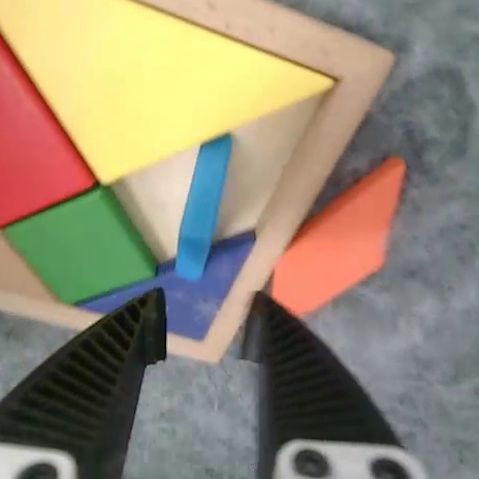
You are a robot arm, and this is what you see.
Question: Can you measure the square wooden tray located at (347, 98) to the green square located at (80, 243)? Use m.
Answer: 0.089 meters.

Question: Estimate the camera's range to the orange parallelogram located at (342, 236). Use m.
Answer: 0.147 meters.

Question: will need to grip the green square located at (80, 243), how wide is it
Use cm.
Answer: 3.7 centimeters.

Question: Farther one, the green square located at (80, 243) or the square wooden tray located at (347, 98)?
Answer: The green square.

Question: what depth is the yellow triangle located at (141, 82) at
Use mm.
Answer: 119 millimeters.

